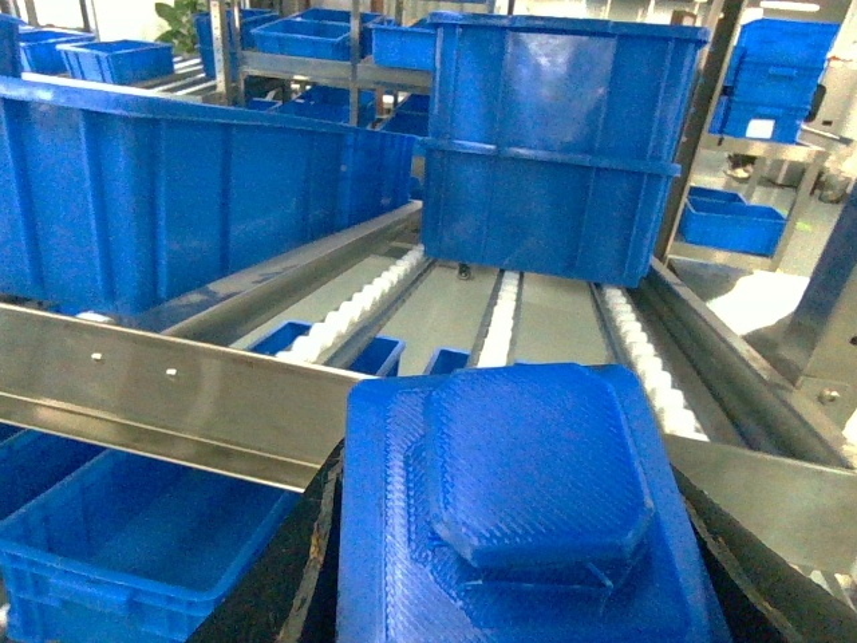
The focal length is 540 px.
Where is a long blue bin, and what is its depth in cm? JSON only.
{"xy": [158, 197], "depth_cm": 42.6}
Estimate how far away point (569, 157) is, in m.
0.724
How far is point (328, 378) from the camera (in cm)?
35.1
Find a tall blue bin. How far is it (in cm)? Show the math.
Position in the image: (549, 177)
Edges: (428, 139), (671, 157)
Apparent span = √((671 − 428)² + (157 − 139)²) = 244 px
Real span ≈ 32.4 cm
Distance = focal length × real span ÷ apparent span = 540 × 32.4 ÷ 244 = 71.7 cm
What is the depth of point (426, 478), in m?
0.066
